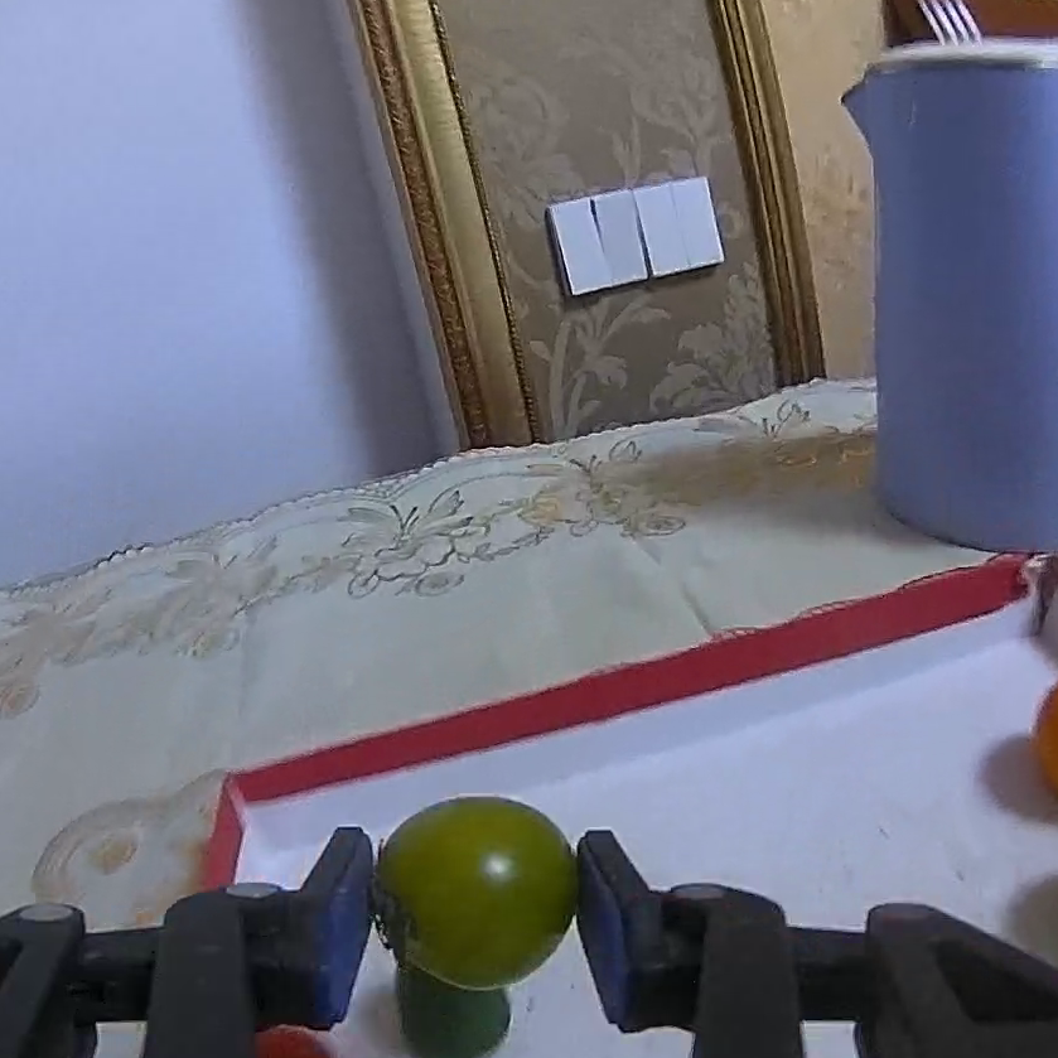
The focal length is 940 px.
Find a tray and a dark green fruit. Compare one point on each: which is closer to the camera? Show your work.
Tray: at (839, 766), depth ≈ 29.3 cm
Dark green fruit: at (474, 879), depth ≈ 13.6 cm
Compare the depths: 13.6 < 29.3
Answer: dark green fruit
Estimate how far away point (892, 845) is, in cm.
25.8
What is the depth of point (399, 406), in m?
0.94
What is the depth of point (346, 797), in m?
0.32
